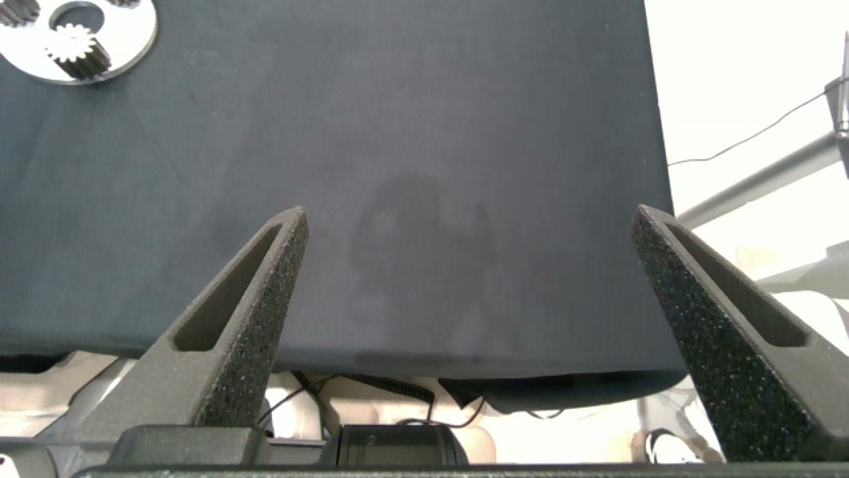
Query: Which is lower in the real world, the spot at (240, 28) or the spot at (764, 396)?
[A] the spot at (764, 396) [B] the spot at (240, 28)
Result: [B]
